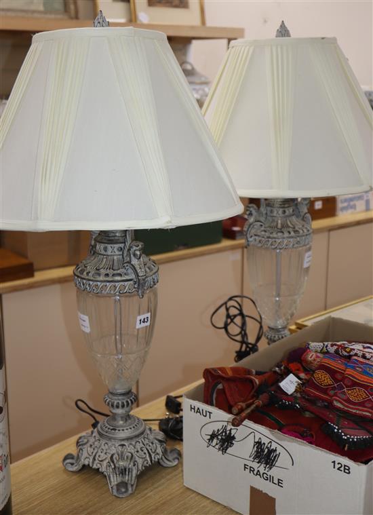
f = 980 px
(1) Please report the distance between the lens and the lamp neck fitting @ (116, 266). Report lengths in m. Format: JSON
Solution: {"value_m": 1.6}
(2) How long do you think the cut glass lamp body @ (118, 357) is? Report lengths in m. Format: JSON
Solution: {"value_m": 0.4}
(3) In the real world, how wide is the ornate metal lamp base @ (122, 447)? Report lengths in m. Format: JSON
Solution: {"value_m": 0.2}
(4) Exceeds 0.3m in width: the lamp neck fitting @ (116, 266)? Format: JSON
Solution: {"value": false}
